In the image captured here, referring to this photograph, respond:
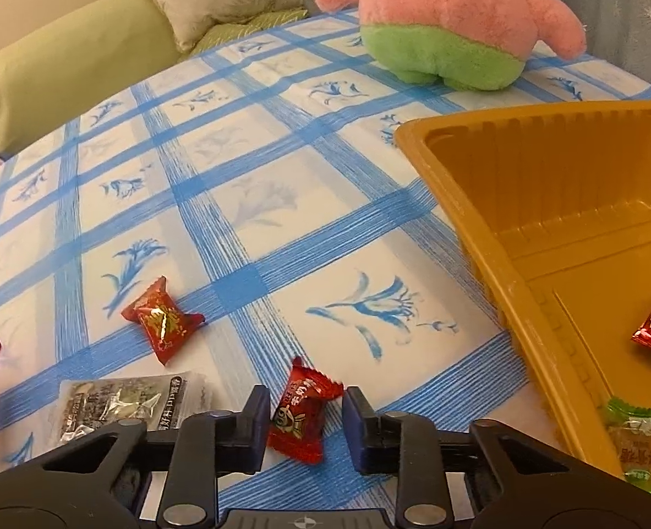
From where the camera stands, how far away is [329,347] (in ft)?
0.645

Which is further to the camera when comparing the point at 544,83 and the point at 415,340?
the point at 544,83

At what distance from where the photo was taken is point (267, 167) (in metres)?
0.311

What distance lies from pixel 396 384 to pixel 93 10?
57.01 inches

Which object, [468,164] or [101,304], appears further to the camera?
[101,304]

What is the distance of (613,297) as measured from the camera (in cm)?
18.2

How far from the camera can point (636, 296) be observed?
0.179m

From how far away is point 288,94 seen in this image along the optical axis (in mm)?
397

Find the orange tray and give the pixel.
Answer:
(487,225)

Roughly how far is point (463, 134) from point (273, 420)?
0.160 metres

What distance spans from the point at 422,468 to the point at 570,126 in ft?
0.697

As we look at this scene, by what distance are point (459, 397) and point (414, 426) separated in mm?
93

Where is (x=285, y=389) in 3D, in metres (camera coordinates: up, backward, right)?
(-0.053, -0.169, -0.017)

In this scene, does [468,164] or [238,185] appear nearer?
[468,164]

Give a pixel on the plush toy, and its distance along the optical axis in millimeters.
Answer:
(443, 5), 275 millimeters

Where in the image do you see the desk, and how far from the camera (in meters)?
[251, 225], 0.266 meters

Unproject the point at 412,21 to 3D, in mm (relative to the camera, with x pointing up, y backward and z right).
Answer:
(206, -299, 75)

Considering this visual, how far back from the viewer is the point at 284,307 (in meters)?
0.217

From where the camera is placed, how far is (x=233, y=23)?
41.40 inches

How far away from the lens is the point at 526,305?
11.5 cm
